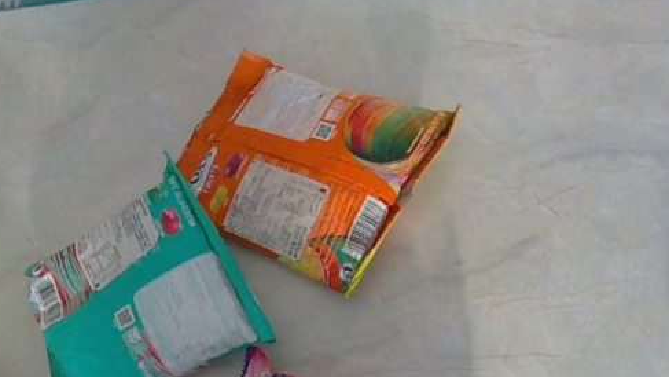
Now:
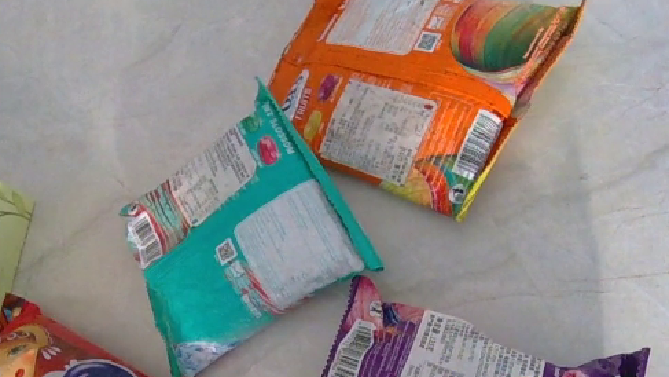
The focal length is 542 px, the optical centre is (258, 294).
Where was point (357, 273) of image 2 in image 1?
[251, 344]
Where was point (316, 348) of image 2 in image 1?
out of view
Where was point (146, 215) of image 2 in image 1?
[50, 276]
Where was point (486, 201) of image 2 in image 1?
[375, 280]
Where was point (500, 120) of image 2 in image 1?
[386, 206]
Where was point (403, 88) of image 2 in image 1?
[300, 171]
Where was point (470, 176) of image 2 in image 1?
[358, 257]
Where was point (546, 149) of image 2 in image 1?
[428, 234]
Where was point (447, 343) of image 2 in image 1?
out of view
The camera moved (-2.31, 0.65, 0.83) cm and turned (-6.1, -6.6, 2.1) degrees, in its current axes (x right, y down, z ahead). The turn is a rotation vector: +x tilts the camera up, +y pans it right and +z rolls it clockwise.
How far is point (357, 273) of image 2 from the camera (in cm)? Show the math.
In image 1: (251, 344)
Lens distortion: small
Corrected for the turn = (251, 344) rotated by (6.1, 6.6, -2.1) degrees = (314, 285)
Shift in x = 314 - 357 = -43 px
Pixels from centre = 314 - 258 = 56 px
Depth = (focal length × move right - pixels from centre × move ahead) / shift = (542 × (-2.31) - 56 × 0.83) / (-43) = (-1252.02 - 46.48) / (-43) = -1298.5 / (-43) = 30.2 cm
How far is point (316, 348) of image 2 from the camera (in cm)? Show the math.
In image 1: out of view, so can't triangulate
Depth ≈ 32.0 cm
